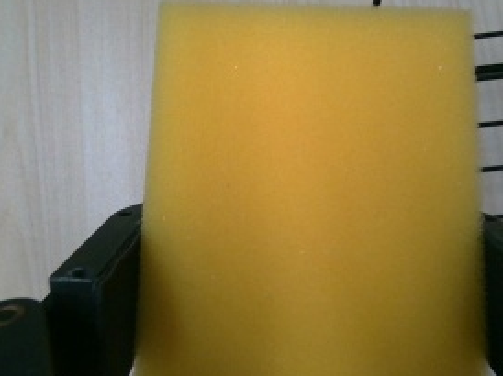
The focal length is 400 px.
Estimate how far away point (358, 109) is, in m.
0.08
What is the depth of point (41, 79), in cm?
19.8
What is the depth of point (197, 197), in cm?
7.5
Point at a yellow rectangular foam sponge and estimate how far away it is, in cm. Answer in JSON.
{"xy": [311, 301], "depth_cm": 7.3}
